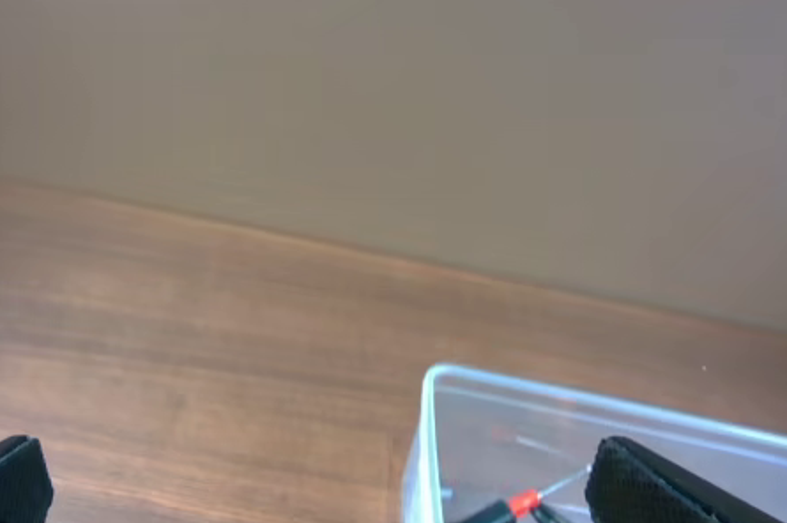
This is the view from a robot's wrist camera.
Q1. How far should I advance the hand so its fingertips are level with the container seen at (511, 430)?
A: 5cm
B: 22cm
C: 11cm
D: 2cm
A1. B

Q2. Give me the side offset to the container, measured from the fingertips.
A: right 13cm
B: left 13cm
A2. A

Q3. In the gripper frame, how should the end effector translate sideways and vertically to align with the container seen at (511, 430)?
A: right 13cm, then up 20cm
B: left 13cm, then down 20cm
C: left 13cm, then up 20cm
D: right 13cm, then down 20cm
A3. D

